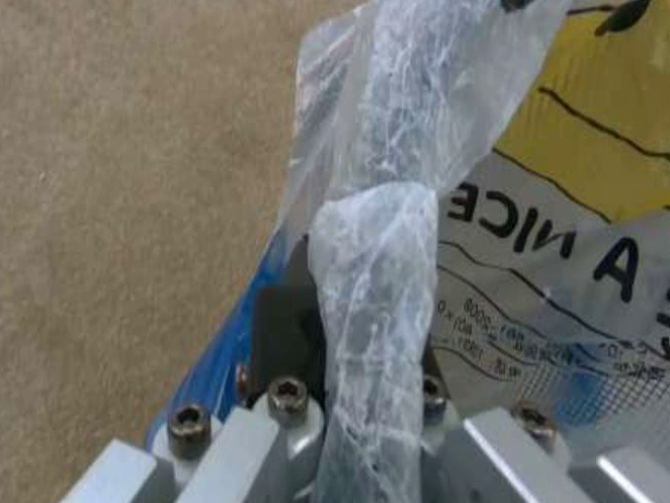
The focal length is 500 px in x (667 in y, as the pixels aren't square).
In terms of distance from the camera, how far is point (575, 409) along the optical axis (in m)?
0.240

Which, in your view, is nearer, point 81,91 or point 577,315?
point 577,315

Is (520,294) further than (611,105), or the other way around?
(520,294)

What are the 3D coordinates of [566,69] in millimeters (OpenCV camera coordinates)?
(70, -41, 160)

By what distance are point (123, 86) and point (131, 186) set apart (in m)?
0.076

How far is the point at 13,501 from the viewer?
0.292 m

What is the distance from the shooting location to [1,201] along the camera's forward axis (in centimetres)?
35.5

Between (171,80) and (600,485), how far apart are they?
16.41 inches

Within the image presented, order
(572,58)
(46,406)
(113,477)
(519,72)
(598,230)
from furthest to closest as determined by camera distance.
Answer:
(46,406)
(598,230)
(572,58)
(519,72)
(113,477)

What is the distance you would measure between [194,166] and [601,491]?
36.9 centimetres

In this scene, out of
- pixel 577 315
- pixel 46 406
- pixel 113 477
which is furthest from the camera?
pixel 46 406

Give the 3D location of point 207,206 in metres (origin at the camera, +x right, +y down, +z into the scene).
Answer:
(-0.103, -0.027, 0.395)

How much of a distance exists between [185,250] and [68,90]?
0.151 m

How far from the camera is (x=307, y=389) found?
0.339ft

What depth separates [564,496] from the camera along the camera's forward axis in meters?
0.075

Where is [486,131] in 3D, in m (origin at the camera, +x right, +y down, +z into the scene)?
(0.031, -0.018, 0.106)

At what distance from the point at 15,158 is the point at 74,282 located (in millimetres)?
97

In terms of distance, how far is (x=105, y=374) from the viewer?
332 mm

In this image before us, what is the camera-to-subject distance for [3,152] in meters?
0.368

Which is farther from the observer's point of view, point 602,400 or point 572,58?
point 602,400

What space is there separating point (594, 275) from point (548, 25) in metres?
0.123

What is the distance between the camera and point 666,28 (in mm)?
148

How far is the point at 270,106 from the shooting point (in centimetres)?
44.2
